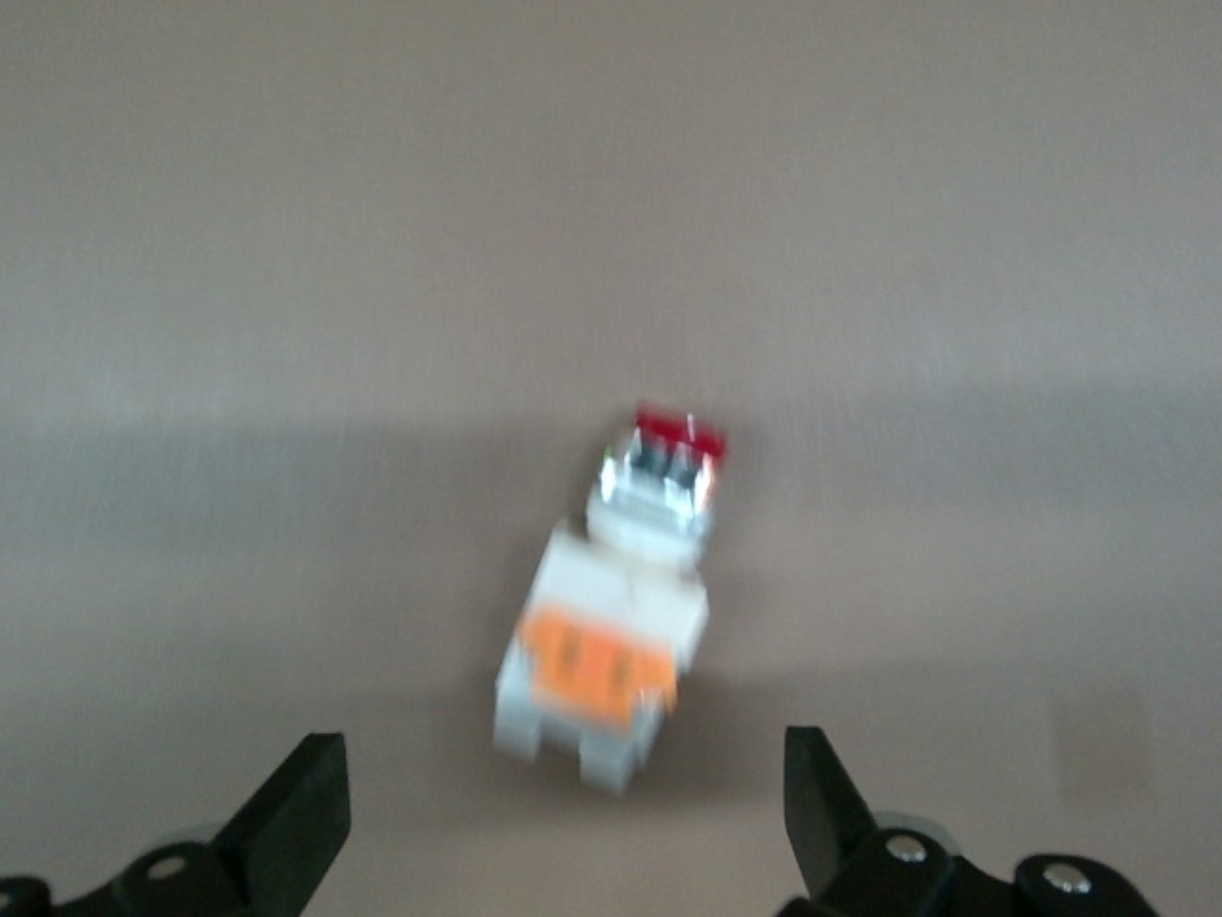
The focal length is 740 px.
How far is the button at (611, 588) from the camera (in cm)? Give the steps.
Actual size ≈ 4.0 cm
Edges: (540, 560), (705, 625)
Apparent size = sqrt((705 - 540)^2 + (625 - 560)^2) = 177 px
Distance from the camera = focal length * actual size / apparent size = 740 * 4.0 / 177 = 16.7 cm
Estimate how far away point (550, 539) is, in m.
0.18
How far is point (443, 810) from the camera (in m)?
0.19
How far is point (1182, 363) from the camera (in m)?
0.18
